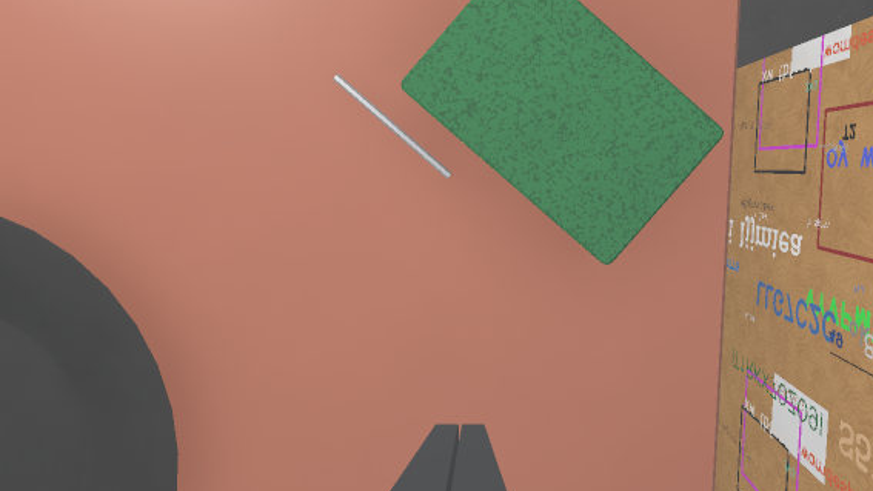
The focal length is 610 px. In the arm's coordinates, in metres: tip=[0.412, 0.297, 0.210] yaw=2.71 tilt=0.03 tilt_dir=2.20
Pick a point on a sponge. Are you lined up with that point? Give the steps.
Sponge: pixel (562, 108)
Where the gripper would land: (474, 307)
Error right in the picture ~ 0.036 m
Error up in the picture ~ 0.084 m
Picture right, in the arm's axes = (cos(yaw), sin(yaw)) = (cos(2.71), sin(2.71)) = (-0.908, 0.418)
Picture up, in the arm's axes = (-sin(yaw), cos(yaw)) = (-0.418, -0.908)
Move = error right * picture right + error up * picture up = 0.036 * (-0.908, 0.418) + 0.084 * (-0.418, -0.908) = (-0.068, -0.061) m
New position = tip + move = (0.412, 0.297) + (-0.068, -0.061) = (0.344, 0.236) m
Distance to move = sqrt((-0.068)**2 + (-0.061)**2) = 0.091 m
Lined up (within 0.02 m)? 0.091 >= 0.02, so no
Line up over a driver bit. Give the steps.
Driver bit: pixel (391, 126)
Where the gripper would land: (474, 307)
Error right in the picture ~ -0.035 m
Error up in the picture ~ 0.080 m
Picture right, in the arm's axes = (cos(yaw), sin(yaw)) = (cos(2.71), sin(2.71)) = (-0.908, 0.418)
Picture up, in the arm's axes = (-sin(yaw), cos(yaw)) = (-0.418, -0.908)
Move = error right * picture right + error up * picture up = -0.035 * (-0.908, 0.418) + 0.080 * (-0.418, -0.908) = (-0.002, -0.087) m
New position = tip + move = (0.412, 0.297) + (-0.002, -0.087) = (0.410, 0.210) m
Distance to move = sqrt((-0.002)**2 + (-0.087)**2) = 0.087 m
Lined up already (within 0.02 m)? 0.087 >= 0.02, so no
